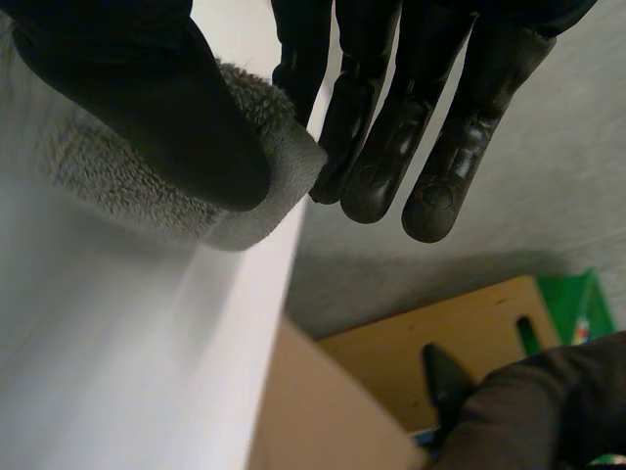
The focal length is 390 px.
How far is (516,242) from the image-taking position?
0.79 meters

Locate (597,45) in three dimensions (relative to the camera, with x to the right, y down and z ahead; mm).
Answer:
(425, -275, 564)

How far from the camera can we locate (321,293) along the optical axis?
3.332ft

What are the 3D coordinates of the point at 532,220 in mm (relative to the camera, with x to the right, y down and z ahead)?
(439, -22, 753)

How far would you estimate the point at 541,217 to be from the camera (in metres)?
0.74

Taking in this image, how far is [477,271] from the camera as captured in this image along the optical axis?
86.3 centimetres

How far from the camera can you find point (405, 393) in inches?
31.58

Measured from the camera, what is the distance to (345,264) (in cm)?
93.4

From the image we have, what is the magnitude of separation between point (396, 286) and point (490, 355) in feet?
0.87

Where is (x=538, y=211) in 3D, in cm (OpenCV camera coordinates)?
(44.1, -3.8, 73.8)

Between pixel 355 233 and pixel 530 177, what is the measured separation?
360 millimetres

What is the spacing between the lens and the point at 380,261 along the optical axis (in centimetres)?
90.5

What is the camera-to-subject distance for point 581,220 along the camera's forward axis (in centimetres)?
73.7

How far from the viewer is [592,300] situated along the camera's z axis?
0.78 m

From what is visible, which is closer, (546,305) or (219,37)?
(219,37)

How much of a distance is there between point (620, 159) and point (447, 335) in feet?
1.46

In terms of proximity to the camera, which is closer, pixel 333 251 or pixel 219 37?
pixel 219 37

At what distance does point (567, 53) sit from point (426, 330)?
56.1 centimetres

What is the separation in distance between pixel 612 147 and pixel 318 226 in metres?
0.56

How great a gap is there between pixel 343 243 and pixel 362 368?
11.37 inches
